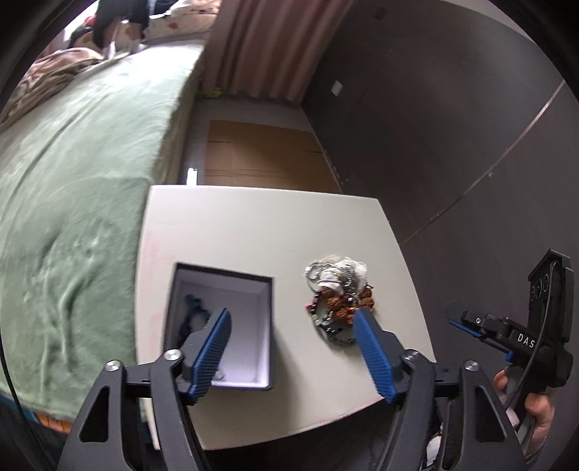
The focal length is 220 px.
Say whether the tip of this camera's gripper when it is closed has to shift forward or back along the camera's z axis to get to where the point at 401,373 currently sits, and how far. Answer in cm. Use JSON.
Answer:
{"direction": "back", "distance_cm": 6.3}

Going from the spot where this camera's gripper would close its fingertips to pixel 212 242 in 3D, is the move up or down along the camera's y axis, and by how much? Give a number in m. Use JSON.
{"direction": "up", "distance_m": 0.046}

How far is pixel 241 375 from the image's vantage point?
0.715ft

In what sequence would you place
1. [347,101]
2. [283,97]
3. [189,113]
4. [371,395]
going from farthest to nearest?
[283,97] > [347,101] > [189,113] > [371,395]

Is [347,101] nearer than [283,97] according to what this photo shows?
Yes

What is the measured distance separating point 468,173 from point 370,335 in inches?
28.38

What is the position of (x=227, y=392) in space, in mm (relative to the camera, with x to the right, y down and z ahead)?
(-70, 157, 205)

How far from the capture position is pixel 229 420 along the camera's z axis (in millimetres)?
188

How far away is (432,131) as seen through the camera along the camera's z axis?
0.599 metres

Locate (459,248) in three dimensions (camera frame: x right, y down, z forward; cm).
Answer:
(53.5, -1.0, 56.0)

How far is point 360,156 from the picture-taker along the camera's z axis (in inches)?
39.08

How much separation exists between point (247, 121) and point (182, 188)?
3.782 ft

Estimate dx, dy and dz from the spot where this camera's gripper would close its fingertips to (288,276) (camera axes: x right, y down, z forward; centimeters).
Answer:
(-0.2, 0.0, 17.4)

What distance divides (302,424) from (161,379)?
0.748ft

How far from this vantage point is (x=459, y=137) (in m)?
0.503

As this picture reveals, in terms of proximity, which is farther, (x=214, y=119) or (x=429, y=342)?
(x=214, y=119)

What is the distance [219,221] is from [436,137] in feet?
2.524

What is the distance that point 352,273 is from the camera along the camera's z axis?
0.315 m

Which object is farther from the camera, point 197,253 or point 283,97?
point 283,97

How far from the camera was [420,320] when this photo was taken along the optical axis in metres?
0.338

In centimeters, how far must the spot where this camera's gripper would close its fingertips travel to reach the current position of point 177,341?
15.1

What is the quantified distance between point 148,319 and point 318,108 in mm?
1574

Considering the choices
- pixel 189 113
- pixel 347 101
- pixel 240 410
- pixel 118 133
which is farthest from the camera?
pixel 347 101

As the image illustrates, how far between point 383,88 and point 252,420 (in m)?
1.204

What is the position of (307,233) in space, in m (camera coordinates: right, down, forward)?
(0.027, -0.029, 0.351)

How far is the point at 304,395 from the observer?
229 mm

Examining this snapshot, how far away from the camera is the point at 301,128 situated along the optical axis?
1365 mm
